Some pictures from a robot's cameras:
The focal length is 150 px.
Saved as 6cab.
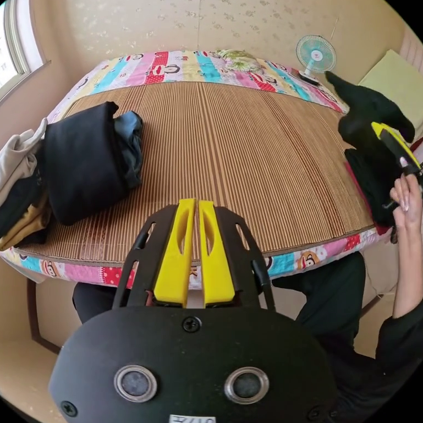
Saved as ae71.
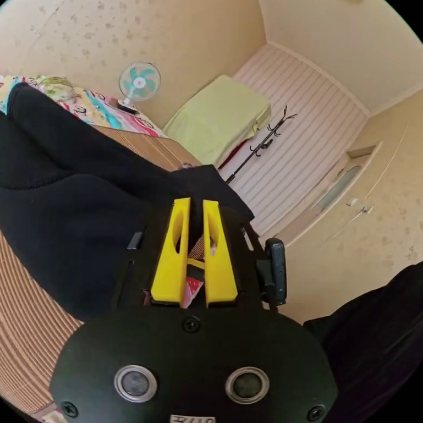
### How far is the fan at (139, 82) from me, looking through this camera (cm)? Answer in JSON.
{"result_cm": 90.3}

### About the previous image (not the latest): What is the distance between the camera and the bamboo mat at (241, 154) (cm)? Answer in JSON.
{"result_cm": 43.1}

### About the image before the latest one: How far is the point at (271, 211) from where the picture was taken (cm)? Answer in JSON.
{"result_cm": 37.1}

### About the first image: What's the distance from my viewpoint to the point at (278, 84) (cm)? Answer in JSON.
{"result_cm": 74.1}

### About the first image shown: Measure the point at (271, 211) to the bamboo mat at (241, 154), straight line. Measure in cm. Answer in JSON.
{"result_cm": 18.5}

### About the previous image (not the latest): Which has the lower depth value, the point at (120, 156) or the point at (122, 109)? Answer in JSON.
{"result": "point at (120, 156)"}

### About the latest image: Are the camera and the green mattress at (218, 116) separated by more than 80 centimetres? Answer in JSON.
{"result": true}

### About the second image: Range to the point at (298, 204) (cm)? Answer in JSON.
{"result_cm": 220.1}

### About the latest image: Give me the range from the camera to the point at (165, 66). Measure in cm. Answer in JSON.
{"result_cm": 112.9}

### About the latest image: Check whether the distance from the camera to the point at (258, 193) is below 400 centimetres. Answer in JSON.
{"result": true}

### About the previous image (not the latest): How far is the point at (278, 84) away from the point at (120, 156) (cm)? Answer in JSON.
{"result_cm": 104.2}

